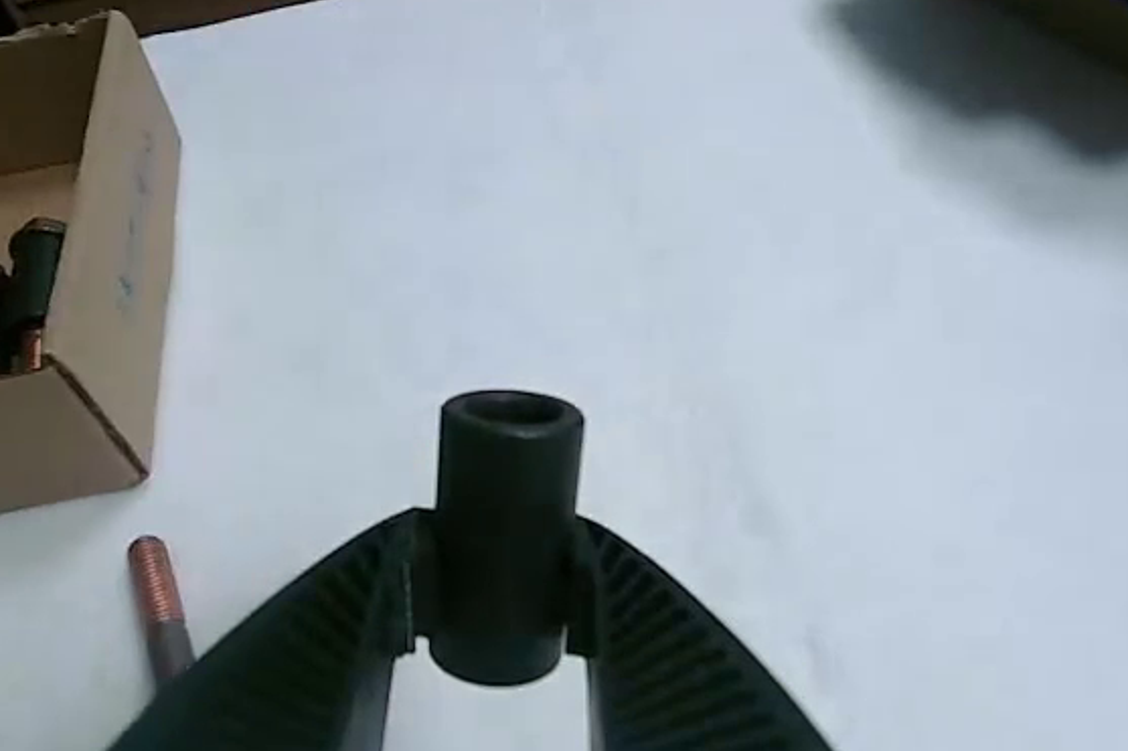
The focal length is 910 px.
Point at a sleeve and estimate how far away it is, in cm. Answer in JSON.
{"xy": [507, 498], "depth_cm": 12.5}
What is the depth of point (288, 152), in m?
0.33
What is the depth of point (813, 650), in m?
0.20
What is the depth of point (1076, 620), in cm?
20.2
